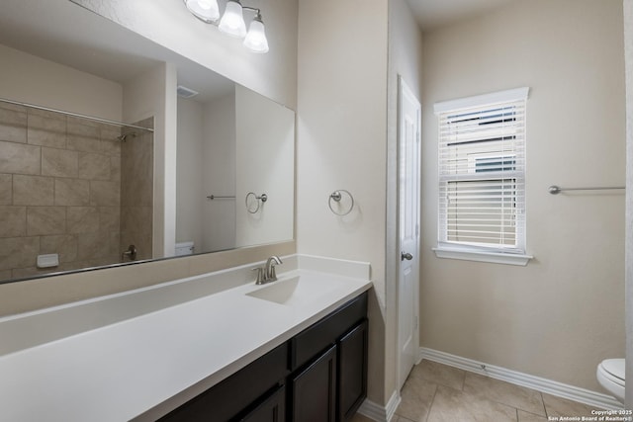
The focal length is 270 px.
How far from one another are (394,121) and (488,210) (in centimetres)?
111

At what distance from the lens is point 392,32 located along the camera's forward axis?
64.2 inches

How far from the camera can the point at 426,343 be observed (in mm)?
2352

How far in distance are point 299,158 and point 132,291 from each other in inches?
49.2

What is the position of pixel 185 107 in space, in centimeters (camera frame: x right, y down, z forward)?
(-63, -50, 131)

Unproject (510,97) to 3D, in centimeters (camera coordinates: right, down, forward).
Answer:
(143, -83, 201)

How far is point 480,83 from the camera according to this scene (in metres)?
2.14

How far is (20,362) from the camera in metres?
0.75

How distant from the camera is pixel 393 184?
1689mm

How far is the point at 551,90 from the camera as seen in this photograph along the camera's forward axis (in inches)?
74.4

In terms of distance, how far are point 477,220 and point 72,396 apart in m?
2.42

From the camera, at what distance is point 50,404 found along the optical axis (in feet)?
1.91

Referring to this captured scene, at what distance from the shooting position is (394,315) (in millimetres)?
1736

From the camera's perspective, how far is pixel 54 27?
92cm

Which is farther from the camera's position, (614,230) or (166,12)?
(614,230)

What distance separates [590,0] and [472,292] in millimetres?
2123

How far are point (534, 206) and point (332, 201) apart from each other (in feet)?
4.78

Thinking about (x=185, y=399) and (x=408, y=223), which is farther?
(x=408, y=223)

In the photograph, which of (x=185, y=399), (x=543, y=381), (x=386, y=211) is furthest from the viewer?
(x=543, y=381)

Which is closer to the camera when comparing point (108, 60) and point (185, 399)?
point (185, 399)

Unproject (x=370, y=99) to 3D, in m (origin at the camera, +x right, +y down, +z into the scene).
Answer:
(0.32, -0.67, 1.63)

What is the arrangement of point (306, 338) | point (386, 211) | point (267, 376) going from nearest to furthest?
point (267, 376)
point (306, 338)
point (386, 211)

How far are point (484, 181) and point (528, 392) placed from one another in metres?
1.53
